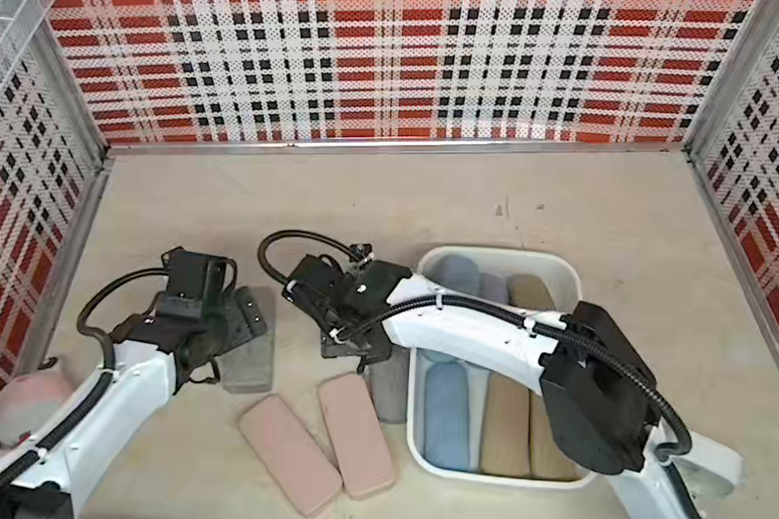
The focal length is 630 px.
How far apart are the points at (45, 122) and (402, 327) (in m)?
0.832
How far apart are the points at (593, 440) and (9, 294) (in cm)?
88.6
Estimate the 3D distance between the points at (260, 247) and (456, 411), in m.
0.356
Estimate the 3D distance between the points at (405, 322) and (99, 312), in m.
0.369
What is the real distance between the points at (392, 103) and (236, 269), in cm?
60.0
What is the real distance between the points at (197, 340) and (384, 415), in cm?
33.4
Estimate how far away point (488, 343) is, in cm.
56.4
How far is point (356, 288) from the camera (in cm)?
66.5
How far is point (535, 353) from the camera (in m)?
0.534
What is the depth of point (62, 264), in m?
1.125
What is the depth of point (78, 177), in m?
1.239
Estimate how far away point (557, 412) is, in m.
0.519
